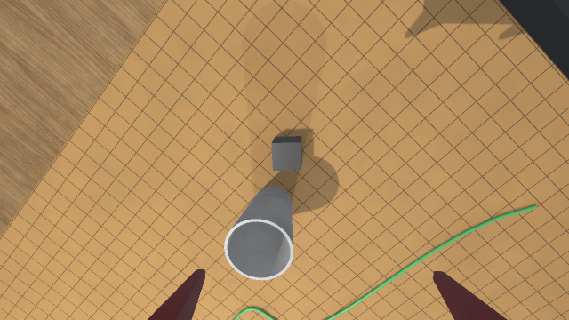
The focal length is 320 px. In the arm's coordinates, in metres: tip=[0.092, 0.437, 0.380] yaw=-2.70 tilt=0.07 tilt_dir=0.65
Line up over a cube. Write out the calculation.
Cube: at (287, 153)
Spot straight below the gripper: (316, 126)
Offset right in the image ≈ -0.032 m
Offset up in the image ≈ -0.026 m
Image right, in the arm's axes = (cos(yaw), sin(yaw)) = (cos(-2.70), sin(-2.70)) = (-0.904, -0.427)
Image up, in the arm's axes = (-sin(yaw), cos(yaw)) = (0.427, -0.904)
Move = offset right · image right + offset up · image up = -0.032 · (-0.904, -0.427) + (-0.026) · (0.427, -0.904) = (0.018, 0.037) m
New position = tip + move = (0.092, 0.437) + (0.018, 0.037) = (0.110, 0.474) m
Distance to move = √(0.018² + 0.037²) = 0.041 m
Lined up before the move (within 0.02 m)? 0.041 ≥ 0.02, so no
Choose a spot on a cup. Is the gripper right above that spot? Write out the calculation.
Cup: at (262, 240)
Spot straight below the gripper: (316, 126)
Offset right in the image ≈ -0.060 m
Offset up in the image ≈ -0.130 m
Image right, in the arm's axes = (cos(yaw), sin(yaw)) = (cos(-2.70), sin(-2.70)) = (-0.904, -0.427)
Image up, in the arm's axes = (-sin(yaw), cos(yaw)) = (0.427, -0.904)
Move = offset right · image right + offset up · image up = -0.060 · (-0.904, -0.427) + (-0.130) · (0.427, -0.904) = (-0.001, 0.143) m
New position = tip + move = (0.092, 0.437) + (-0.001, 0.143) = (0.091, 0.580) m
Distance to move = √((-0.001)² + 0.143²) = 0.143 m
Lined up (within 0.02 m)? 0.143 ≥ 0.02, so no
